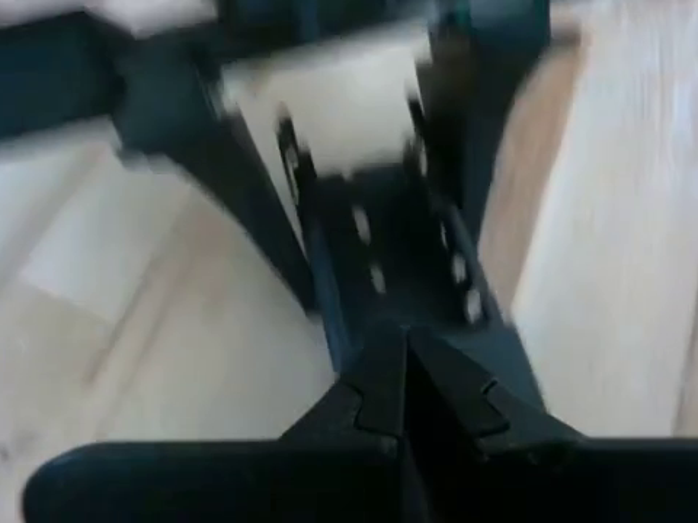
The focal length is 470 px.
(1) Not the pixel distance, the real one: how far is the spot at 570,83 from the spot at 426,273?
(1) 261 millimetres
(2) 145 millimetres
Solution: (2) 145 millimetres
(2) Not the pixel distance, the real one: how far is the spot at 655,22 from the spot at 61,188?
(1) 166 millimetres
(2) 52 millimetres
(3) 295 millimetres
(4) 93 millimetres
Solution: (3) 295 millimetres
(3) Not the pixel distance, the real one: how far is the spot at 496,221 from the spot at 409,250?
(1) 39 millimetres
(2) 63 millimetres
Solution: (2) 63 millimetres
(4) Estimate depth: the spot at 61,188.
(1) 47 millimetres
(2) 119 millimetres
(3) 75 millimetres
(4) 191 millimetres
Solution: (4) 191 millimetres
